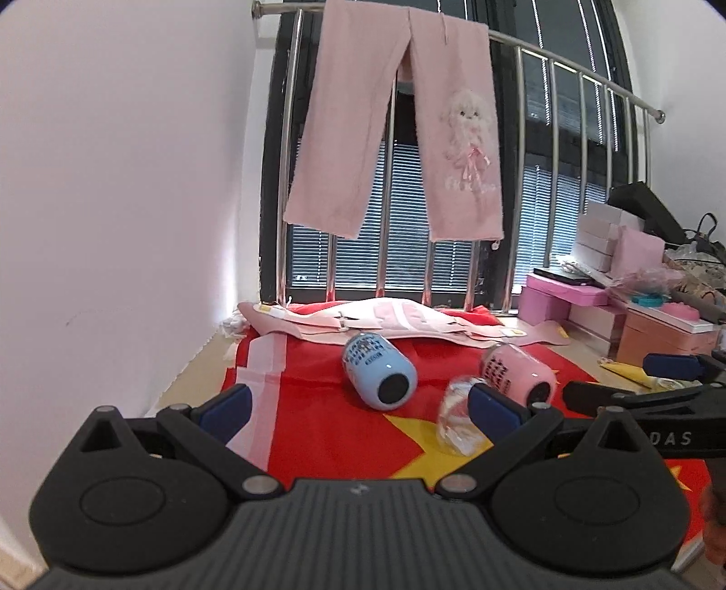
open gripper how much for the blue cup at (384, 377)? Use a full sentence.
A grasp on the blue cup at (384, 377) requires a jaw opening of about 3.0 inches.
depth check: the blue cup at (384, 377) vs the steel railing at (553, 60), which is farther
Use a full sentence.
From the camera's viewpoint, the farther of the blue cup at (384, 377) and the steel railing at (553, 60) is the steel railing.
